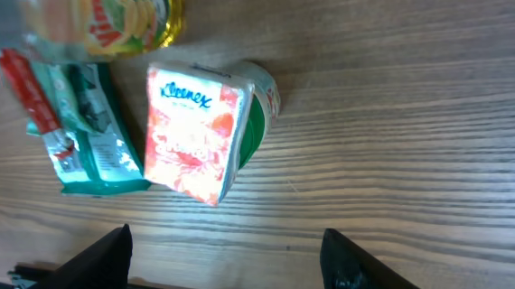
* **jaws-to-Kleenex pack located at (192, 135) translation:** 2 centimetres to the left, then 1 centimetre up, then 7 centimetres forward
